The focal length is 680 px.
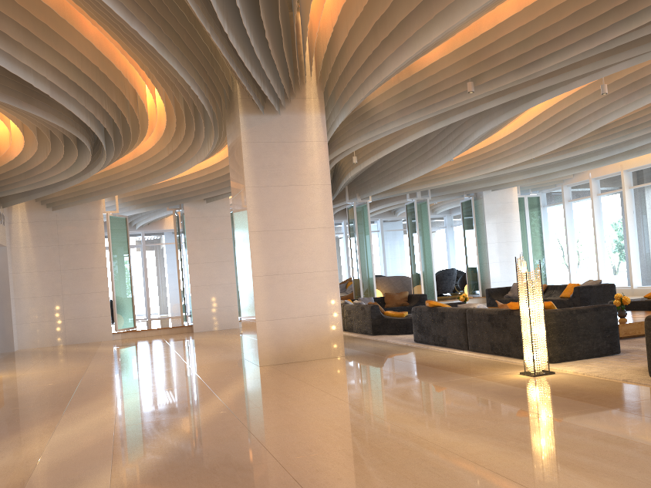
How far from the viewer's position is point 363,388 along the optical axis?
6840 millimetres

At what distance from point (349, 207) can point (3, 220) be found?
9.53 meters

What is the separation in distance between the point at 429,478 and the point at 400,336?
8485 mm

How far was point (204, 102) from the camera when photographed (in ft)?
29.8

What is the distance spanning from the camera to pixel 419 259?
2098 cm

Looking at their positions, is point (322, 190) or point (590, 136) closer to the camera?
point (322, 190)

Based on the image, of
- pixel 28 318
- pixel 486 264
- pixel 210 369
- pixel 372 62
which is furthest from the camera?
pixel 486 264

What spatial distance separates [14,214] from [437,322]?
41.6 ft

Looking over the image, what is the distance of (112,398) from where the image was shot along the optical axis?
25.2 ft

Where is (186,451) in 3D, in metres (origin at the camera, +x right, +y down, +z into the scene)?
(-0.97, 1.45, 4.78)

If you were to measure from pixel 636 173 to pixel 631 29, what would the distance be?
12.5m

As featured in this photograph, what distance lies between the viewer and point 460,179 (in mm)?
18174

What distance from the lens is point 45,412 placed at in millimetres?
7107

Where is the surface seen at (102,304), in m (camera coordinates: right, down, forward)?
(-5.89, 1.62, 18.34)

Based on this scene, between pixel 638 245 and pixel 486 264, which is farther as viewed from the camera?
pixel 486 264

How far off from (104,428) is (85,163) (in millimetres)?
7702

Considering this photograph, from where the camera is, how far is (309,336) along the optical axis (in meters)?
9.70

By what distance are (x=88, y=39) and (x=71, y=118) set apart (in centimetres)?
249

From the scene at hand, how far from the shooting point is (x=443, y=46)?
900 centimetres

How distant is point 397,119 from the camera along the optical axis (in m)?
11.1

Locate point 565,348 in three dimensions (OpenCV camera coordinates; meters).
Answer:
(2.60, 1.14, 7.28)

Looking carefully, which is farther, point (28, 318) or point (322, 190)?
point (28, 318)

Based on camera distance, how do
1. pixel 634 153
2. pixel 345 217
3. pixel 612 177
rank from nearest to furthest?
pixel 634 153 → pixel 612 177 → pixel 345 217
